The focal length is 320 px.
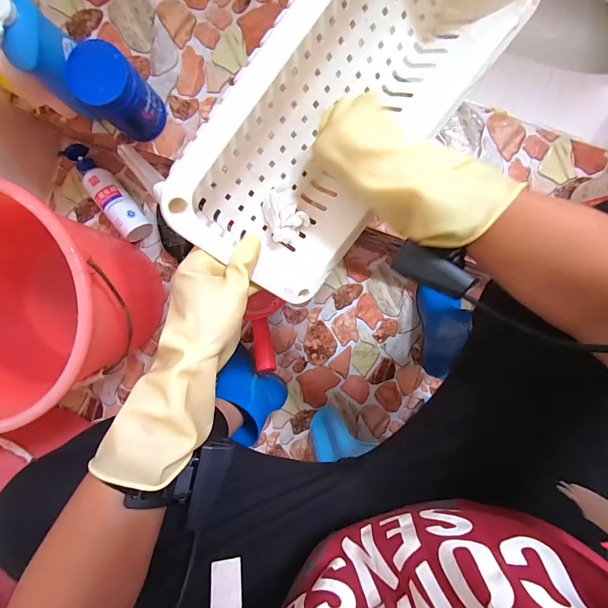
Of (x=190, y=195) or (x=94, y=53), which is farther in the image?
(x=94, y=53)

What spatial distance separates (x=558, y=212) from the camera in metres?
0.23

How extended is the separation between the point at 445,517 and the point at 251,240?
0.27 meters

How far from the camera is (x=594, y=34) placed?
60.8 centimetres

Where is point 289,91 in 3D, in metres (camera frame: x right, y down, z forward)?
(-0.017, -0.244, 0.368)

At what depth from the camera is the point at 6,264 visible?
1.918 feet

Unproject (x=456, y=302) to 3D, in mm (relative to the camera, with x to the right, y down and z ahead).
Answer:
(306, -2, 640)

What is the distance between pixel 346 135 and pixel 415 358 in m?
0.54

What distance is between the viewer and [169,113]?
578mm

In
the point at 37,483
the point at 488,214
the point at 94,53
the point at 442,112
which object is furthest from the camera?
the point at 94,53

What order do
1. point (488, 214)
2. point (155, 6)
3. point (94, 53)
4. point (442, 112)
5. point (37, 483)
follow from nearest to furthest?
point (488, 214) → point (37, 483) → point (442, 112) → point (94, 53) → point (155, 6)

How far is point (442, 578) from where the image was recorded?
0.18m

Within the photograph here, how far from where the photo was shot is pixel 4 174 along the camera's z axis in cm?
60.6

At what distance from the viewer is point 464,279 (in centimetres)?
27.6

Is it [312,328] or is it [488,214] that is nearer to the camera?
[488,214]

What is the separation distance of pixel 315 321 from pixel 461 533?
53.7 cm

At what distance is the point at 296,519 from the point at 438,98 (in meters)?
0.50

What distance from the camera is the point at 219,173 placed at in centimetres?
36.7

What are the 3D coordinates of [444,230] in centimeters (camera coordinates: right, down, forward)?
(11.7, -6.1, 26.5)

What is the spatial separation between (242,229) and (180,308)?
16.9 cm

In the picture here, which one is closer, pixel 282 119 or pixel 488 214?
pixel 488 214

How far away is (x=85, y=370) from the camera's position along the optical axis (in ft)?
1.41

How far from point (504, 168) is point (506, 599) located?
2.030ft
